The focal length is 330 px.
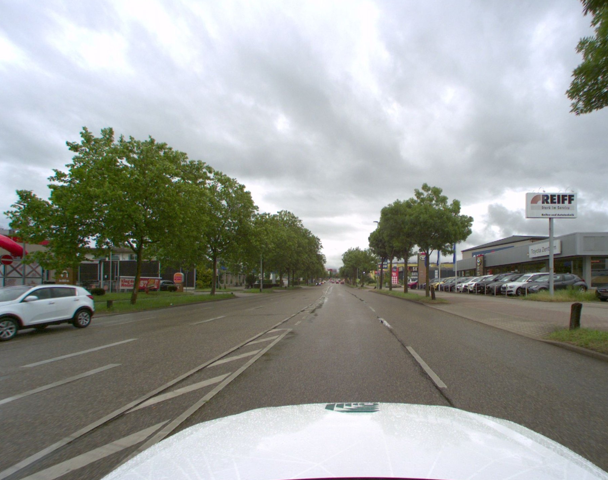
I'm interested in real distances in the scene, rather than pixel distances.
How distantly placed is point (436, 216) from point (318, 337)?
12.7 meters

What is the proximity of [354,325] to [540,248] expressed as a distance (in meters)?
22.4

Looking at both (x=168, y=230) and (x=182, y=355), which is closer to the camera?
(x=182, y=355)

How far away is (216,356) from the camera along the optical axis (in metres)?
6.73

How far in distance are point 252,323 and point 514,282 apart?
19.6m

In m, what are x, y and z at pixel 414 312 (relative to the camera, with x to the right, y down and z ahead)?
(5.00, 3.21, 13.86)

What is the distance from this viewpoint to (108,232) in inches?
755

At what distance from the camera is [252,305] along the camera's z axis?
2144cm

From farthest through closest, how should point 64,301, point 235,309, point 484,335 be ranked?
point 235,309 → point 64,301 → point 484,335

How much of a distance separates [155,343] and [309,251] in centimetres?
6887

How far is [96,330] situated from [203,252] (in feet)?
67.6

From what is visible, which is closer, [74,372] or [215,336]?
[74,372]

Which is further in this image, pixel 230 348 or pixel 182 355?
pixel 230 348

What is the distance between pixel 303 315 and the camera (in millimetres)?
14252

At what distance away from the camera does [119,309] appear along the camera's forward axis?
64.9 ft

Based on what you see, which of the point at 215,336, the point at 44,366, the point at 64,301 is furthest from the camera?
the point at 64,301

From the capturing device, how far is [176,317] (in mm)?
15330

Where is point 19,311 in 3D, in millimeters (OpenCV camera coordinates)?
(-8606, 2254, 11112)

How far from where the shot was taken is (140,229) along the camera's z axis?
20.5 meters

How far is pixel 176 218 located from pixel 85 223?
5989 mm

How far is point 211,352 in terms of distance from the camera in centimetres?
724

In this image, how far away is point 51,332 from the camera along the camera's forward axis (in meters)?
12.0

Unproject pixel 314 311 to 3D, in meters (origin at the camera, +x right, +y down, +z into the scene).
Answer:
(0.57, 3.50, 15.83)
